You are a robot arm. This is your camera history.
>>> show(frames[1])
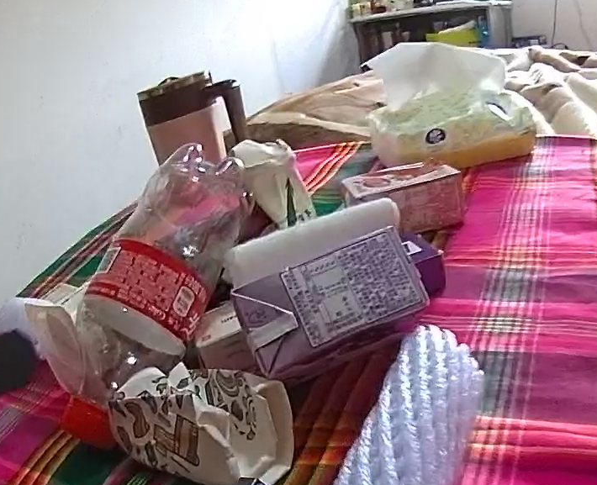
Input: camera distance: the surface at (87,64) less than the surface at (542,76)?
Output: No
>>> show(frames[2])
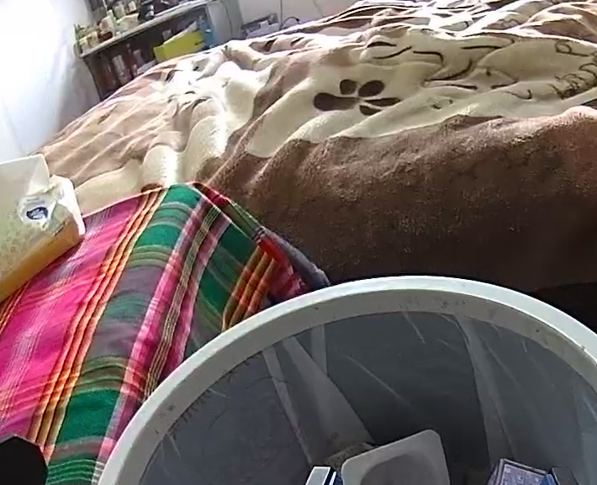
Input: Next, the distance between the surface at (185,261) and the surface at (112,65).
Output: 2426 millimeters
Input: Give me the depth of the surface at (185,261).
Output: 415 millimeters
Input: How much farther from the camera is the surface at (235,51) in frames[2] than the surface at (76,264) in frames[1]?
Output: 879 millimeters
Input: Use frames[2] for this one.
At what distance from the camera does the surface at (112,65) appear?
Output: 2461 millimeters
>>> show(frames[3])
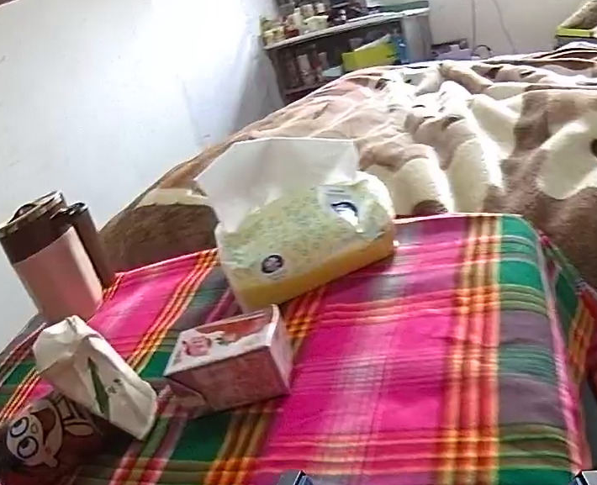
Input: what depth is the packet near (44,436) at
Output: 291 millimeters
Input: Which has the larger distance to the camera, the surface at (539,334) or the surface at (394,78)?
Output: The surface at (394,78)
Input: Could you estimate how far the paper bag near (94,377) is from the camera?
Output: 307 millimeters
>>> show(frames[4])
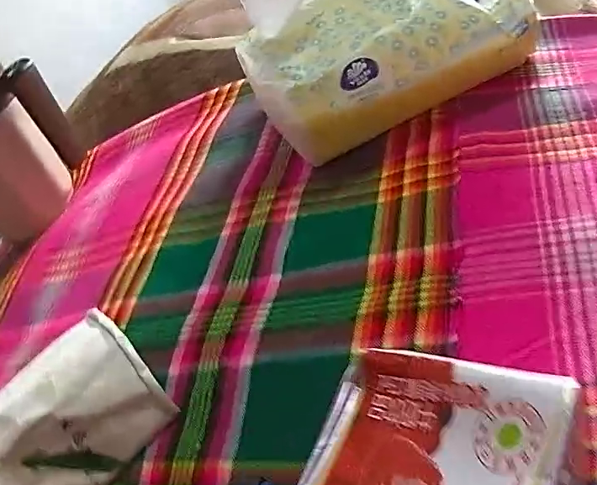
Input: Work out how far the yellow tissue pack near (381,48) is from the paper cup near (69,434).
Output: 193 millimeters
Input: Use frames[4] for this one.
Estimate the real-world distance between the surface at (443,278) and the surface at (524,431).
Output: 84 millimeters
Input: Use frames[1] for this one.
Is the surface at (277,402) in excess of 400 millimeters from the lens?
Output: No
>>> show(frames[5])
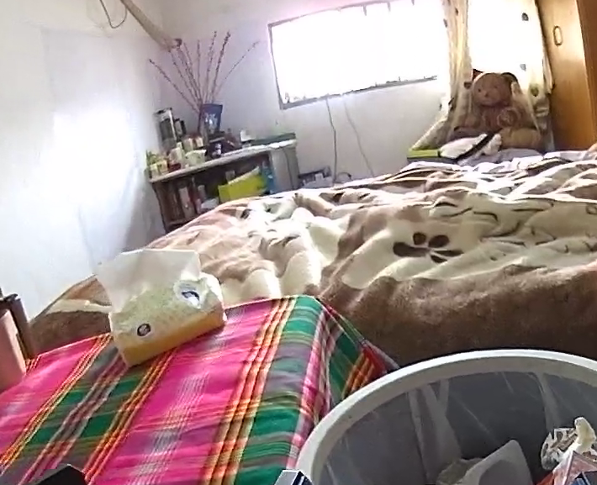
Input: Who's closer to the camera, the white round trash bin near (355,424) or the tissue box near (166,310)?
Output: The white round trash bin
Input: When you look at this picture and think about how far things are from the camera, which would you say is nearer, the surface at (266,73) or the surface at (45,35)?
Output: The surface at (45,35)
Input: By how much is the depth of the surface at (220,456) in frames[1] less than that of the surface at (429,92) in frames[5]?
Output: 2590 millimeters
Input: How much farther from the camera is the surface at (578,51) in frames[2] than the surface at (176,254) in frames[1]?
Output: 437 millimeters
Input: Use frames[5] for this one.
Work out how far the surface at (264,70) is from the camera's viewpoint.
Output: 2948 millimeters
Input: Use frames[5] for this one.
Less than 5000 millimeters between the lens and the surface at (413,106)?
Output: Yes
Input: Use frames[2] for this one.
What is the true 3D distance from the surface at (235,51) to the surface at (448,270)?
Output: 1081 millimeters
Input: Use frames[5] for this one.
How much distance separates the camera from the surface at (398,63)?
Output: 2778 millimeters
